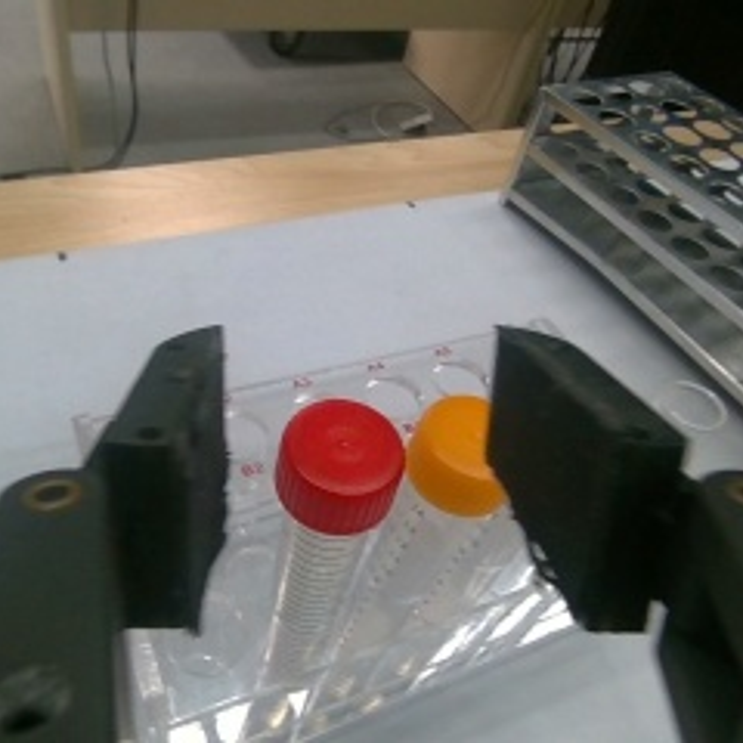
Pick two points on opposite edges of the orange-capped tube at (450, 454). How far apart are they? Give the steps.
Real size ≈ 2.1 cm
Endpoints: (440, 400), (463, 515)
Apparent size = √((463 − 440)² + (515 − 400)²) = 117 px
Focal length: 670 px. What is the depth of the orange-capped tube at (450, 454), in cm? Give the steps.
Depth = focal length × real size ÷ apparent size = 670 × 2.1 ÷ 117 = 12.0 cm
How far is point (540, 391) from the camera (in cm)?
8.8
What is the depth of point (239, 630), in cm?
14.6
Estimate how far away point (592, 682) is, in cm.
21.7
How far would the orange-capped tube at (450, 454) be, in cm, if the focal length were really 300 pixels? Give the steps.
Depth = focal length × real size ÷ apparent size = 300 × 2.1 ÷ 117 = 5.4 cm
